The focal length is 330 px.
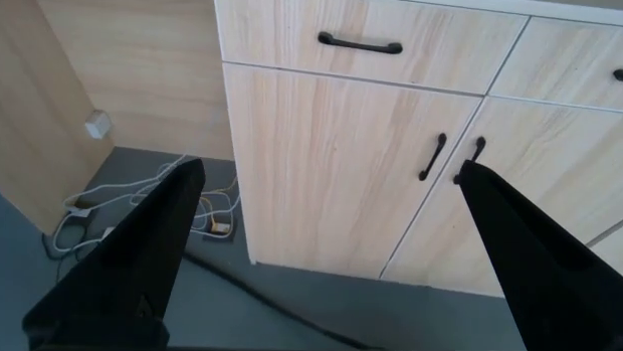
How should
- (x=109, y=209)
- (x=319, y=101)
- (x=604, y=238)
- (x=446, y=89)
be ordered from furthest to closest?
(x=109, y=209)
(x=604, y=238)
(x=319, y=101)
(x=446, y=89)

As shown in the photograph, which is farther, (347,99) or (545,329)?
(347,99)

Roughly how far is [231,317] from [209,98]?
2.411ft

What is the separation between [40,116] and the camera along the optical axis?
105.3cm

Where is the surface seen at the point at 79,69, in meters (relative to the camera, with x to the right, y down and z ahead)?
(-0.795, -0.362, 1.146)

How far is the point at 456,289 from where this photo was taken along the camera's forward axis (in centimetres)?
108.8

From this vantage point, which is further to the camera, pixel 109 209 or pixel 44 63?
pixel 109 209

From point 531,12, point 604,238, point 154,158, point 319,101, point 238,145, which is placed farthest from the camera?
point 154,158

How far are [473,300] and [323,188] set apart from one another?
711 millimetres

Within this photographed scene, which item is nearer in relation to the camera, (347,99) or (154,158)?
(347,99)

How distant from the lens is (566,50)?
1.526ft

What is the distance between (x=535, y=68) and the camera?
0.489 meters

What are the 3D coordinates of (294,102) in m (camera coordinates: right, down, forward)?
(-0.029, -0.128, 0.586)

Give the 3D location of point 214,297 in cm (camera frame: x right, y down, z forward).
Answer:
(-31.0, 38.9, 106.0)

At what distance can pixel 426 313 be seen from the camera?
3.470 ft

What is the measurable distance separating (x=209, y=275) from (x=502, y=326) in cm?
95.4

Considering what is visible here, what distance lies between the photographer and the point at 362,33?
0.483m

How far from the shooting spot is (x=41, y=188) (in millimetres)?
1093

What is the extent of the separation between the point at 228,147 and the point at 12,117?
657 mm

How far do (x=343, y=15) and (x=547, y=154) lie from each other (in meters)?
0.451

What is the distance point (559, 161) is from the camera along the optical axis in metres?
0.622

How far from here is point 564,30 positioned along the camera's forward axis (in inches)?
17.54

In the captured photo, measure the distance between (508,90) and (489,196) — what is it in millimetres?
498
